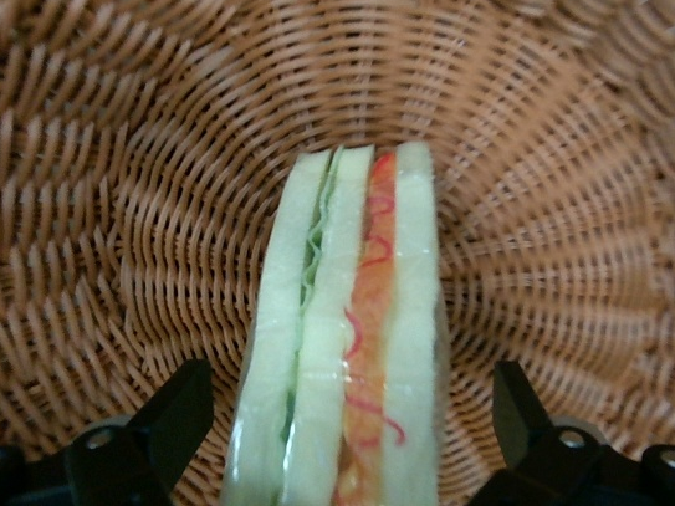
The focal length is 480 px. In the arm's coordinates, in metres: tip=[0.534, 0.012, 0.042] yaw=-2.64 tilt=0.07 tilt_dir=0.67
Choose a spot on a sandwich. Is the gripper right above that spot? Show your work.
Sandwich: at (352, 331)
Going straight down, the gripper lands at: (356, 368)
Offset right in the image ~ 0.004 m
Offset up in the image ~ 0.028 m
Image right, in the arm's axes = (cos(yaw), sin(yaw)) = (cos(-2.64), sin(-2.64)) = (-0.877, -0.481)
Image up, in the arm's axes = (-sin(yaw), cos(yaw)) = (0.481, -0.877)
Move = offset right * image right + offset up * image up = 0.004 * (-0.877, -0.481) + 0.028 * (0.481, -0.877) = (0.010, -0.026) m
New position = tip + move = (0.534, 0.012) + (0.010, -0.026) = (0.544, -0.014) m
Distance to move = sqrt(0.010**2 + (-0.026)**2) = 0.028 m
Lined up (within 0.02 m)? 0.028 >= 0.02, so no
